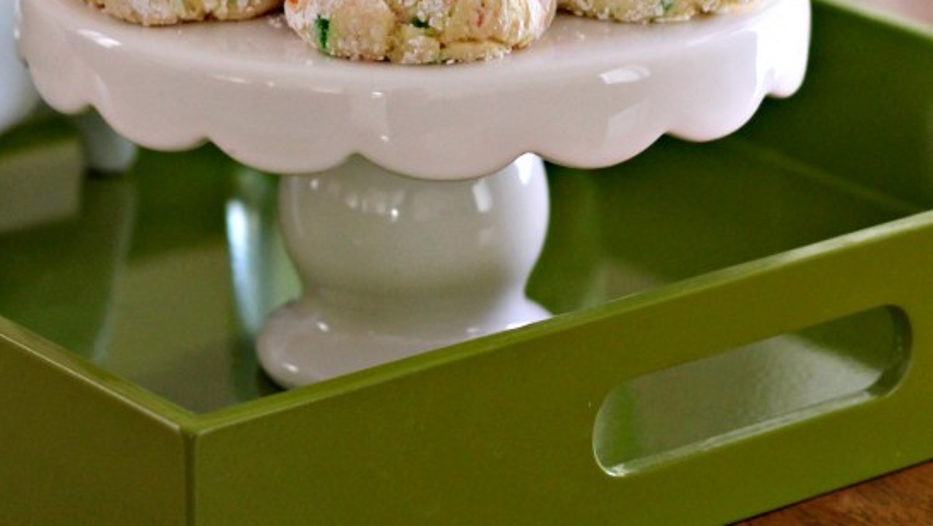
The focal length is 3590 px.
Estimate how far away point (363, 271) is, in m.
0.771
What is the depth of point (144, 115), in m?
0.717
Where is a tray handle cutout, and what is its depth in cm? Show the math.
Pixel: (752, 388)
Edges: (593, 441), (909, 334)
Size in the image = √((909 − 593)² + (441 − 334)²) = 334 px
Actual size ≈ 7.1 cm
Distance from the camera = focal length × actual size / size in the image = 3590 × 7.1 / 334 = 76.3 cm
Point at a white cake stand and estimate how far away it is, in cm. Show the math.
Pixel: (413, 143)
Edges: (55, 107), (798, 86)
Size in the image = √((798 − 55)² + (107 − 86)²) = 743 px
Actual size ≈ 15.0 cm
Distance from the camera = focal length × actual size / size in the image = 3590 × 15.0 / 743 = 72.5 cm
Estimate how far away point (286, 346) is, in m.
0.776
